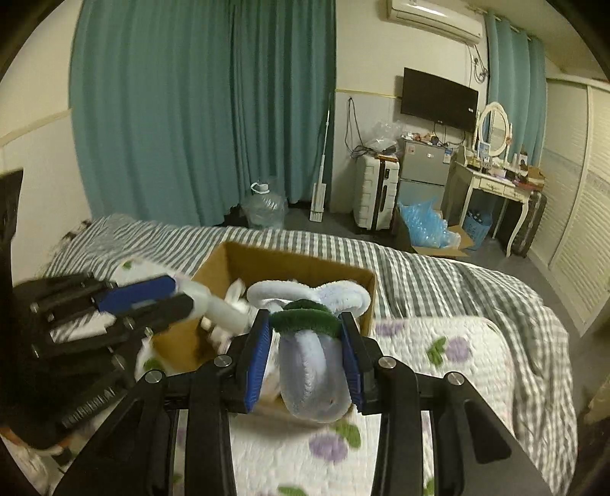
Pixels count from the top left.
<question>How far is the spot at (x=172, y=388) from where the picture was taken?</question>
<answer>Around 6.6 cm.</answer>
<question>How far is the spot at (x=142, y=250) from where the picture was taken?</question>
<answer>Around 48.2 cm.</answer>
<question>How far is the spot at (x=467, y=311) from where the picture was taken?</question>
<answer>Around 33.4 cm.</answer>
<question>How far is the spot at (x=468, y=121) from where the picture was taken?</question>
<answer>Around 138.0 cm.</answer>
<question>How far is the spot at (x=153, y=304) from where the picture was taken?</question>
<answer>Around 11.6 cm.</answer>
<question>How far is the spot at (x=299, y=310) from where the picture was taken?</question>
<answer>Around 11.4 cm.</answer>
